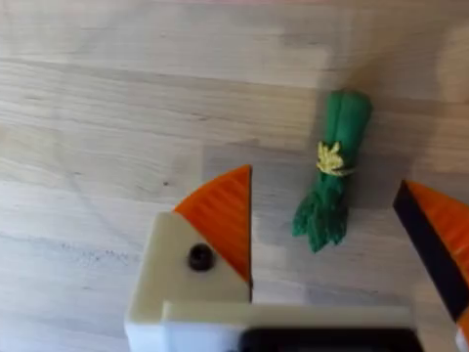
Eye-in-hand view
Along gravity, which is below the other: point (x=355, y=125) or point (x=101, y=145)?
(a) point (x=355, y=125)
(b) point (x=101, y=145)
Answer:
b
